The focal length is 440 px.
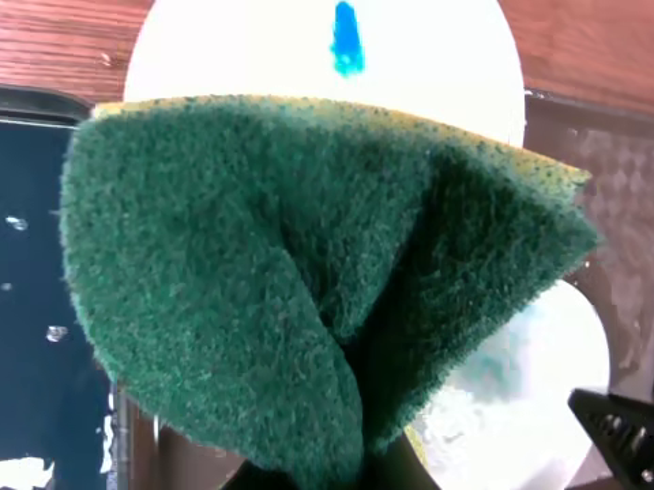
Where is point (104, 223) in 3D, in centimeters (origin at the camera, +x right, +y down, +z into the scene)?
(-3.5, -0.3, 7.1)

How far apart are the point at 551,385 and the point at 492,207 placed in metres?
0.292

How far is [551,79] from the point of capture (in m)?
0.268

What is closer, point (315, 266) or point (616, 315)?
point (315, 266)

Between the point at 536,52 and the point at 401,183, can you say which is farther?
the point at 536,52

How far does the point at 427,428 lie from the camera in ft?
0.908

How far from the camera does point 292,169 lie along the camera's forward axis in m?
0.076

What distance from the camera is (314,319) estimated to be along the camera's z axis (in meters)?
0.072

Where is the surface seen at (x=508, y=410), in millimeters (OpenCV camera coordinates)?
(125, 113, 298)

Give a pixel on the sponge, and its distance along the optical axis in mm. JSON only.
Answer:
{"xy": [307, 272], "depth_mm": 77}

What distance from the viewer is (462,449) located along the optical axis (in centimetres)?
29.0

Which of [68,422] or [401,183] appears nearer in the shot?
[401,183]

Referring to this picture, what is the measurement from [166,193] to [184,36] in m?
0.121

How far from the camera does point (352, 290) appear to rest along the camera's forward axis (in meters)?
0.077

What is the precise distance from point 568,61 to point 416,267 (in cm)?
26.6

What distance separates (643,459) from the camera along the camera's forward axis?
0.267m

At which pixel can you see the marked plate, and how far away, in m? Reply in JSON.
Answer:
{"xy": [335, 40], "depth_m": 0.198}

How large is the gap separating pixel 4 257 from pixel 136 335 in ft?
0.498

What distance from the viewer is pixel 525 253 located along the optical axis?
0.068m
